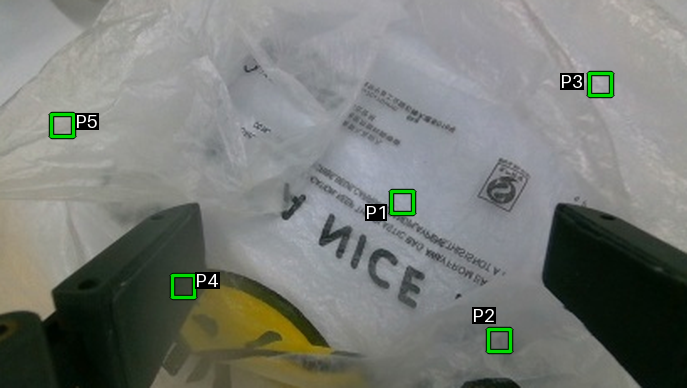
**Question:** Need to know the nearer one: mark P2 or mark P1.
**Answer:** It's mark P2.

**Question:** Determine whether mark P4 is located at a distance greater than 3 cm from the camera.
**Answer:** Yes.

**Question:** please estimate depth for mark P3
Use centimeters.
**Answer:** Maybe 19.0 cm.

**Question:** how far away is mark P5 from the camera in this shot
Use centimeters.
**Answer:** About 12.8 cm from the camera.

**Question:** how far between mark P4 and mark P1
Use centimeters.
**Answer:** Straight line: 10.5 cm.

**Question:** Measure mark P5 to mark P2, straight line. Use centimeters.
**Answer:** It comes to 17.6 cm.

